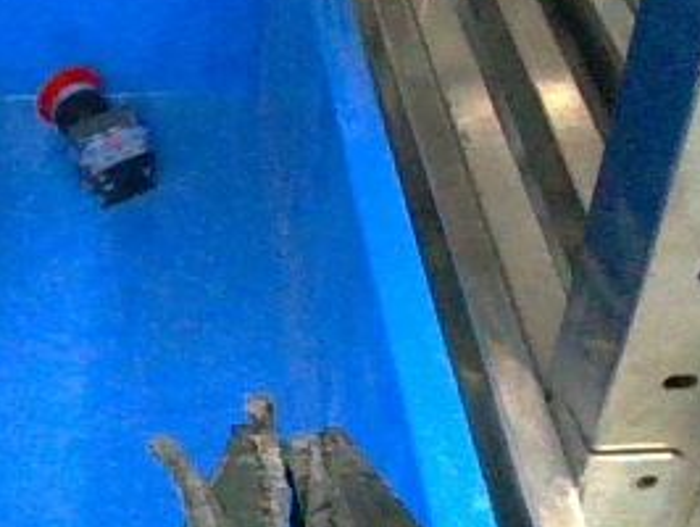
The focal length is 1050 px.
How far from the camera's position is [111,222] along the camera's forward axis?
0.55 metres

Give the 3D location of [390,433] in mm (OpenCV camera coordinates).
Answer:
(10, 46, 292)

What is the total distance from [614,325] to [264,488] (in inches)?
11.30

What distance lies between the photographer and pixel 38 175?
0.57m

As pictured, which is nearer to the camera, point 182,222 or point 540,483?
point 540,483

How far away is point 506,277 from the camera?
0.52 meters

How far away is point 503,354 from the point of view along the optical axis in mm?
464

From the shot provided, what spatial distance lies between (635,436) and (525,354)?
8.7cm

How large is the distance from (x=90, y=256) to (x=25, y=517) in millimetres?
151

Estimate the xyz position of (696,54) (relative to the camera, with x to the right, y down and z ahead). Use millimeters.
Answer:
(88, -54, 283)

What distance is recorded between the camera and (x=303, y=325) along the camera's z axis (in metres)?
0.48

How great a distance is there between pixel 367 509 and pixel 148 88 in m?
0.56

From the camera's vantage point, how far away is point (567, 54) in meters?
0.71

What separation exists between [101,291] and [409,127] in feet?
0.67

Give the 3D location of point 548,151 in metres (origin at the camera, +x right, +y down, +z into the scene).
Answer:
(0.112, -0.065, 0.622)

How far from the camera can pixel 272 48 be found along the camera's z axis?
567 millimetres

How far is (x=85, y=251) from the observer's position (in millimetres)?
530

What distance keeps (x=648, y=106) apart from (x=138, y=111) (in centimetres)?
36.5

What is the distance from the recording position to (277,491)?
8.7 cm
